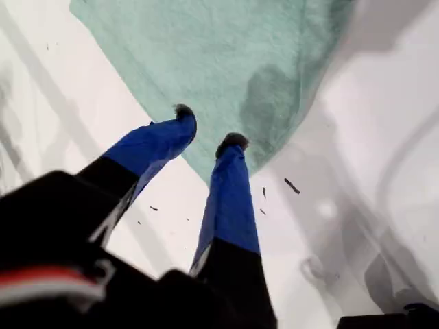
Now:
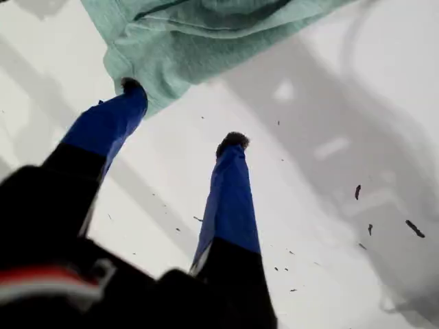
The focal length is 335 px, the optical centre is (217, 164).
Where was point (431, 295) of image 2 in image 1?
[317, 259]
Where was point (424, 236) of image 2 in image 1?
[300, 194]
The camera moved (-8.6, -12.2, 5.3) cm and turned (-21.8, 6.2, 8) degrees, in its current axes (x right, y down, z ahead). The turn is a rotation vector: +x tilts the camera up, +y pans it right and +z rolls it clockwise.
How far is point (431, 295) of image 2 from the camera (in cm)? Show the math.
Match in image 1: (317, 259)
Lens distortion: small
Corrected for the turn = (317, 259) rotated by (21.8, -6.2, -8) degrees = (279, 117)
Disparity in y = 117 − 295 = -178 px
Pixels from centre = 117 − 164 = -47 px
Depth = (focal length × move down − pixels from centre × move ahead) / disparity = (335 × (-12.2) − (-47) × 5.3) / (-178) = (-4087 − (-249.1)) / (-178) = -3837.9 / (-178) = 21.6 cm
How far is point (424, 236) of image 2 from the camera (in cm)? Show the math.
Match in image 1: (300, 194)
Lens distortion: small
Corrected for the turn = (300, 194) rotated by (21.8, -6.2, -8) degrees = (259, 55)
Disparity in y = 55 − 236 = -181 px
Pixels from centre = 55 − 164 = -109 px
Depth = (focal length × move down − pixels from centre × move ahead) / disparity = (335 × (-12.2) − (-109) × 5.3) / (-181) = (-4087 − (-577.7)) / (-181) = -3509.3 / (-181) = 19.4 cm
